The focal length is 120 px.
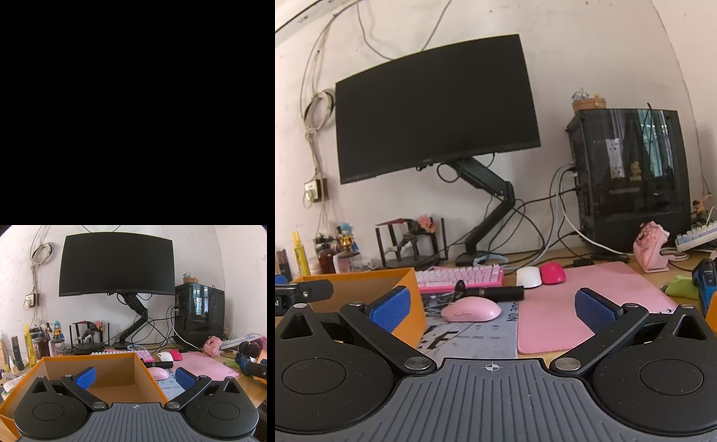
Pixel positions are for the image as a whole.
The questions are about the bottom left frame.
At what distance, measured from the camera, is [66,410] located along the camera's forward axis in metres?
0.049

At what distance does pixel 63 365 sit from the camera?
1.019ft

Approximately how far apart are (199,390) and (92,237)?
69.7 cm

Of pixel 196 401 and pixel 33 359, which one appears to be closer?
pixel 196 401

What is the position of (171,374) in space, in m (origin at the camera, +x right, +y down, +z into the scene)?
(0.130, 0.135, 0.454)

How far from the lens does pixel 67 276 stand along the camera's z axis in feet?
1.514

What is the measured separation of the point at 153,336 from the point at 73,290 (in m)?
0.596

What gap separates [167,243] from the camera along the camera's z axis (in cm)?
52.4

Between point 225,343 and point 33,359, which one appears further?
point 225,343

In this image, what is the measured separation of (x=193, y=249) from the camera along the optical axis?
2.588 ft

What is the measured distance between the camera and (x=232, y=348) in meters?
0.690

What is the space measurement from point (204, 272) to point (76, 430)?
1.188m

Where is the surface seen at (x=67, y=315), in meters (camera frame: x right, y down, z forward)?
(-0.466, -0.156, 0.730)

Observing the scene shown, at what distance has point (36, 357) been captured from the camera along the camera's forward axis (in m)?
0.481

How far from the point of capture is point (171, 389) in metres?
0.357

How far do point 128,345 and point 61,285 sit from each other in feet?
1.727

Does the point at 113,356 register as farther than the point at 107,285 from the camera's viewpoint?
No
